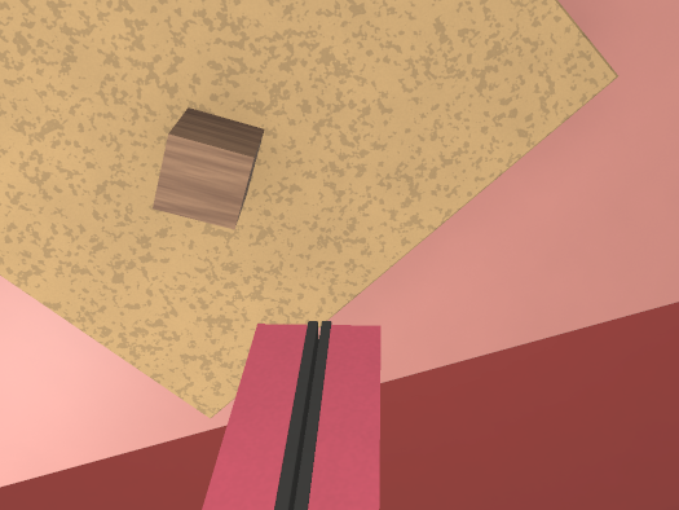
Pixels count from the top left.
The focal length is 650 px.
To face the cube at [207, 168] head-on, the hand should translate 42 millimeters left and 2 millimeters up.
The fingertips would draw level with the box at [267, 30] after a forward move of 112 millimeters.
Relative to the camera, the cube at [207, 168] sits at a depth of 195 millimeters.
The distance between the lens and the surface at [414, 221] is 236 millimeters.
